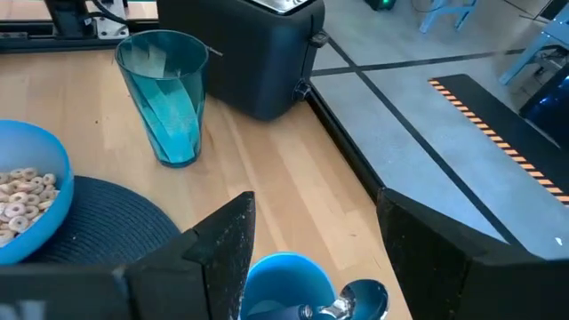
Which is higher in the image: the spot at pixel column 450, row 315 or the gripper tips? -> The gripper tips are higher in the image.
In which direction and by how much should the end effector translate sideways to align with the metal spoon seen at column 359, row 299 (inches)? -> About 1.7 in to the right.
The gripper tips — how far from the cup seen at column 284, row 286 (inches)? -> The fingertips are 7.6 in from the cup seen at column 284, row 286.
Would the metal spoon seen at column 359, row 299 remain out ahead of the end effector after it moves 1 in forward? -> yes
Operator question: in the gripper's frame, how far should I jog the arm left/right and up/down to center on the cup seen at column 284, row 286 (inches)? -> The sideways and vertical offset from the gripper's axis to the cup seen at column 284, row 286 is 0.4 in to the left and 6.0 in down.
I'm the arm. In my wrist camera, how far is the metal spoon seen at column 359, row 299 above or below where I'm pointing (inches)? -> Moving 4.2 in down aligns it.
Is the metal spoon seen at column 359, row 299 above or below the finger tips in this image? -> In the image, the metal spoon seen at column 359, row 299 is below the finger tips.
